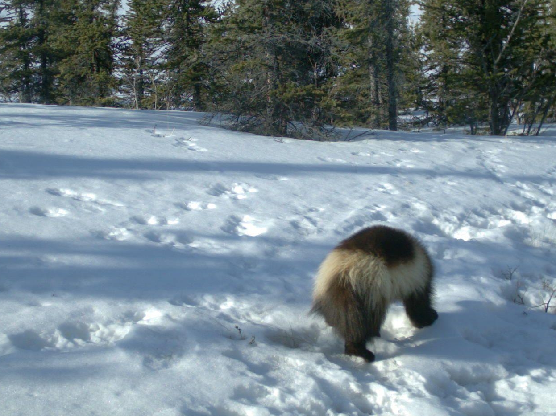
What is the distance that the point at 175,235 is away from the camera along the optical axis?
6.03m

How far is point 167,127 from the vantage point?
10666 millimetres

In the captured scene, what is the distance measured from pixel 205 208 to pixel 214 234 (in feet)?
2.48

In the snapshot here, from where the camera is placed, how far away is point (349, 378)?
4.06 metres

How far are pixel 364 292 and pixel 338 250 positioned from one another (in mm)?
440

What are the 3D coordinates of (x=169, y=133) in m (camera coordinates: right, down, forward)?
(-2.12, -1.47, 10.12)

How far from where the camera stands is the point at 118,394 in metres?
3.53

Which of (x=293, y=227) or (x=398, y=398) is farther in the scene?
(x=293, y=227)

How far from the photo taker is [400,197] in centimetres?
781

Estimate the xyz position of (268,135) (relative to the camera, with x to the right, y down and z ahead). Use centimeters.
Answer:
(-21, -168, 1168)

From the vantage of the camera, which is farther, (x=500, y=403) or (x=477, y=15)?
(x=477, y=15)

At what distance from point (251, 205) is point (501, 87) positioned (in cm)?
1454

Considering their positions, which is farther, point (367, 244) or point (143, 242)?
point (143, 242)

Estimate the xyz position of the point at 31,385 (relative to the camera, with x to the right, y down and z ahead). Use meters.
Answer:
(-1.60, 1.16, 3.51)

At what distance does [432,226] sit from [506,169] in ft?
12.5

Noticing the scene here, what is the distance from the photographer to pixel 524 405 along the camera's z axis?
12.8 feet

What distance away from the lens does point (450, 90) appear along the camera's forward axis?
18610 millimetres

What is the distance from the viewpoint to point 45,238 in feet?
17.9

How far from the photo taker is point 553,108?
73.7 feet

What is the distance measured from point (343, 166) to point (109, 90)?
18653mm

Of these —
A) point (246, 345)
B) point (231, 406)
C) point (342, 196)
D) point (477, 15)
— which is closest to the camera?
point (231, 406)

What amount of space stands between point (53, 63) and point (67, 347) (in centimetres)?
2864

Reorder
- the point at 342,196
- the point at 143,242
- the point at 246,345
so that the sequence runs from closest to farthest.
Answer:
the point at 246,345, the point at 143,242, the point at 342,196
